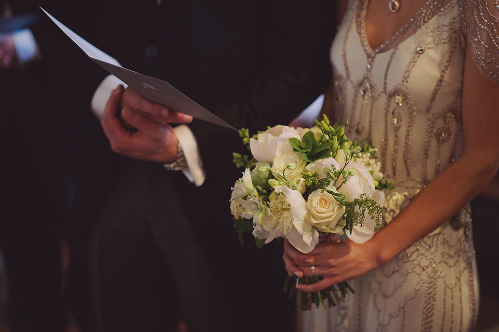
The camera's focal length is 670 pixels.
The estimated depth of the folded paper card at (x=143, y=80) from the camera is 91.1 centimetres.
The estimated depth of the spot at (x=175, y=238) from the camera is 124.1 centimetres.
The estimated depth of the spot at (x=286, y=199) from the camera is 86.1 centimetres.
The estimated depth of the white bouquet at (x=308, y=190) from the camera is 87.9 centimetres.
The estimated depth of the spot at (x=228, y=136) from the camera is 118.3 centimetres.
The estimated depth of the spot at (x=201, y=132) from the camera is 116.4 centimetres.
